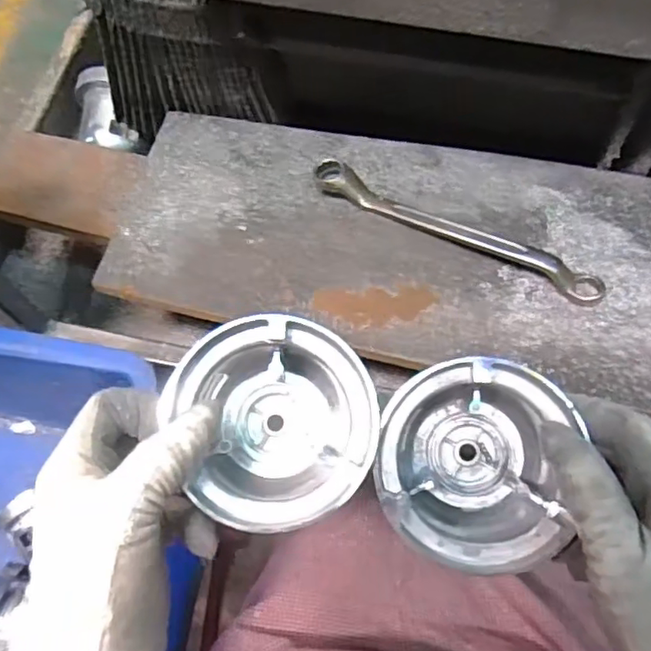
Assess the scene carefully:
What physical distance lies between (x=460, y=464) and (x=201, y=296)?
205 mm

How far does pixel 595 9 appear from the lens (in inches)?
12.80

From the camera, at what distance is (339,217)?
44.9 cm

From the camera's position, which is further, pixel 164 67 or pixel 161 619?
pixel 164 67

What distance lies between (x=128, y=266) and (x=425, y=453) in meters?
0.244

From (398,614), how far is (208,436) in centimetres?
29.5

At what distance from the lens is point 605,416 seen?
0.265m

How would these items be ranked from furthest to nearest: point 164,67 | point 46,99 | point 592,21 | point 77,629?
point 46,99 → point 164,67 → point 592,21 → point 77,629

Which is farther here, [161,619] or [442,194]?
[442,194]

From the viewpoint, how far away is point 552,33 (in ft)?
1.123

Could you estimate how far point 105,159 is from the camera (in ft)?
1.610

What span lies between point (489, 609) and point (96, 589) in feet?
1.250

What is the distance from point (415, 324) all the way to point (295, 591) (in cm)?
22.6

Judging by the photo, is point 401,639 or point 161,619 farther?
point 401,639

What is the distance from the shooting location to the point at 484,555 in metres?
0.276

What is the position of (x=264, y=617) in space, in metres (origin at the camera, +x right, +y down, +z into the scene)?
(-0.046, 0.217, 0.454)

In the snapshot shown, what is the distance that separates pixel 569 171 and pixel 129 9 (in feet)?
1.091

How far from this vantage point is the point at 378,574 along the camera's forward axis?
49.3 cm

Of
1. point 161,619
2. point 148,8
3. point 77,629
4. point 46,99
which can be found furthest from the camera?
point 46,99

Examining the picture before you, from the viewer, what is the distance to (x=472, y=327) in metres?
0.413

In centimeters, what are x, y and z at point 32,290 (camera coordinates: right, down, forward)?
(-27.3, -3.3, 56.9)

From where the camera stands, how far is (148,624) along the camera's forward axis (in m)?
0.238

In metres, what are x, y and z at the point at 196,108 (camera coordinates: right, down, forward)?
(-0.104, -0.175, 0.492)
